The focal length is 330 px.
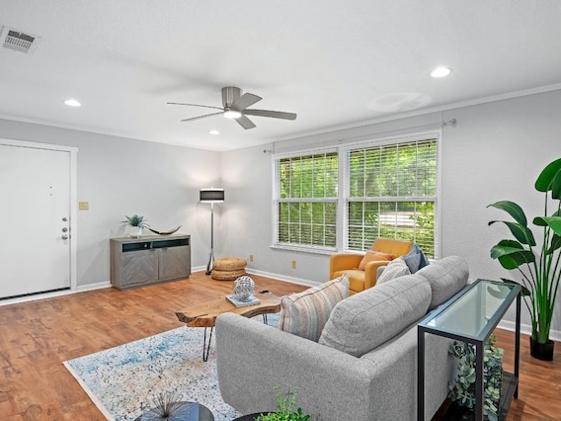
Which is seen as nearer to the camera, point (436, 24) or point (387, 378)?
point (387, 378)

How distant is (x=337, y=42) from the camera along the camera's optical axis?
7.88ft

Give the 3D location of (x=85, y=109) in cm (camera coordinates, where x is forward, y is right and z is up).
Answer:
(418, -241, 125)

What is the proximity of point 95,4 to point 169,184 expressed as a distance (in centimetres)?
439

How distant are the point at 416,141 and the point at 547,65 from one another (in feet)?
5.15

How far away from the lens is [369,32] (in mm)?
2258

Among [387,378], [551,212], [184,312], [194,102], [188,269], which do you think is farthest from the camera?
[188,269]

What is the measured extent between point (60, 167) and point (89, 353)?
317 centimetres

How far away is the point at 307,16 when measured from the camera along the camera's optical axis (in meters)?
2.07

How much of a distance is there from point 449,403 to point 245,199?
193 inches

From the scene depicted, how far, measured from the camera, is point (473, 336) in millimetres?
1289

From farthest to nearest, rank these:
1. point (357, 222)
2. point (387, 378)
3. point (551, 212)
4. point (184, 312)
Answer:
point (357, 222), point (551, 212), point (184, 312), point (387, 378)

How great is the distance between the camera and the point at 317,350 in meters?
1.45

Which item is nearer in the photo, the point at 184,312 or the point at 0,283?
the point at 184,312

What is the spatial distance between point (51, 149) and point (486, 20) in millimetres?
5430

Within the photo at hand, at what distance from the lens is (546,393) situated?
7.45 feet

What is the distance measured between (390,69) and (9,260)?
17.3 ft

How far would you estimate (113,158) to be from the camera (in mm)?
5507

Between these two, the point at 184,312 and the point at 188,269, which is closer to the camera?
the point at 184,312

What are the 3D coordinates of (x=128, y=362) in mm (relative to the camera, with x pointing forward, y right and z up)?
(2791, -1253, -1257)

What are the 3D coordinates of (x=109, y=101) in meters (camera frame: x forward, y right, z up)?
(3.85, -1.95, 1.25)

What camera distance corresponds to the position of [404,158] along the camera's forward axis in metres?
4.32

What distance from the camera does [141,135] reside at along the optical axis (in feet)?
18.7
